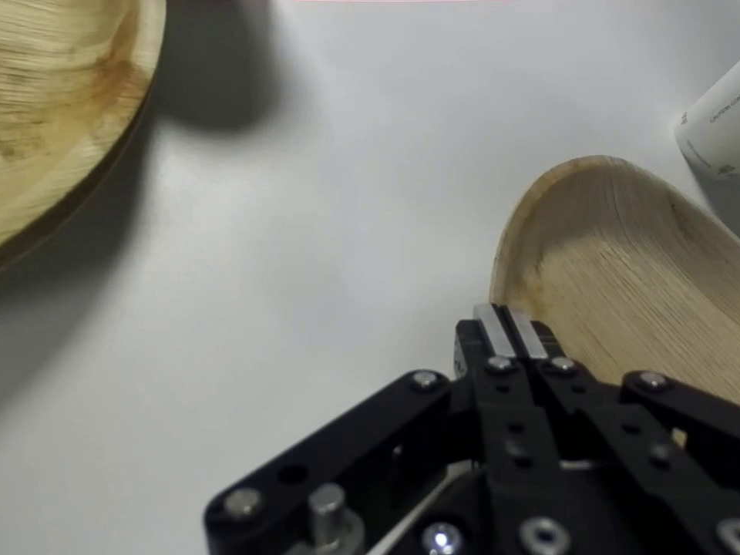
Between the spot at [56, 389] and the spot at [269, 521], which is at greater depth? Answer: The spot at [56, 389].
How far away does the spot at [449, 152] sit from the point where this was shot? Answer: About 26.3 cm.
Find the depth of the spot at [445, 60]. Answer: About 29.3 cm.
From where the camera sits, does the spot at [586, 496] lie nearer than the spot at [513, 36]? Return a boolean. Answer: True
